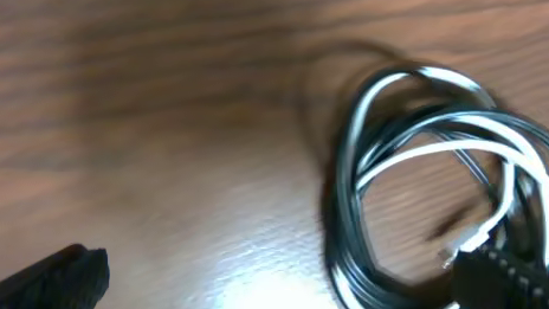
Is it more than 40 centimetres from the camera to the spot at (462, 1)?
No.
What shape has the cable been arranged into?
It is wound into a rounded loop.
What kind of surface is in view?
A shiny brown wood-grain surface
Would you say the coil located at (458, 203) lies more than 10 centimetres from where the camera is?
Yes.
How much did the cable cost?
I can't tell the cable's price from this photo.
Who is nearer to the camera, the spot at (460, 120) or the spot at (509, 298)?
The spot at (509, 298).
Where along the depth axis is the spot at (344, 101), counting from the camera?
18 centimetres.
